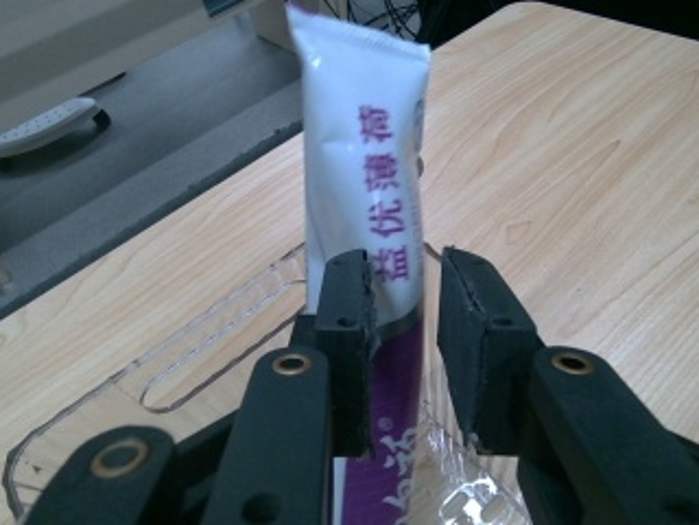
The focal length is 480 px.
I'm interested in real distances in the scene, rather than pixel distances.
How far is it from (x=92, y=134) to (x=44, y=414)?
166.7 centimetres

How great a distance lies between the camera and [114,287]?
0.980 ft

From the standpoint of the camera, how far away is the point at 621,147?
29.4 cm

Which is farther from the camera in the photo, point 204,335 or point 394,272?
point 204,335

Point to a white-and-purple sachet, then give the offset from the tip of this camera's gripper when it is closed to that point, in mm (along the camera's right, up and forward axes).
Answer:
[363, 187], offset (-9, 21, -25)

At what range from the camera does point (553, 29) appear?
0.397m

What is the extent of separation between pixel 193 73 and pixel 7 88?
0.854m

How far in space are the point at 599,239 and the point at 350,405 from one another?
226 millimetres

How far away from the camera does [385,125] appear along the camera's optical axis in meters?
0.087

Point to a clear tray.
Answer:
[164,379]

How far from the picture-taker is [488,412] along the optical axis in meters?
0.078

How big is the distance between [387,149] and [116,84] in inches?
83.46

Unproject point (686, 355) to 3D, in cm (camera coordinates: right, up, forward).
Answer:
(15.0, -4.1, 20.6)

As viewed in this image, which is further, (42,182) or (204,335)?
(42,182)

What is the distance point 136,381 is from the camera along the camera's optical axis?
117 mm

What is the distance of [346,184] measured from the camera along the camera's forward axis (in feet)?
0.290

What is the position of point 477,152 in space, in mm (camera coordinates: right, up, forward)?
(86, 74, 315)

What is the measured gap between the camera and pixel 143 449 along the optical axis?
58 mm

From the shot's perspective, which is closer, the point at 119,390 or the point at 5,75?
the point at 119,390
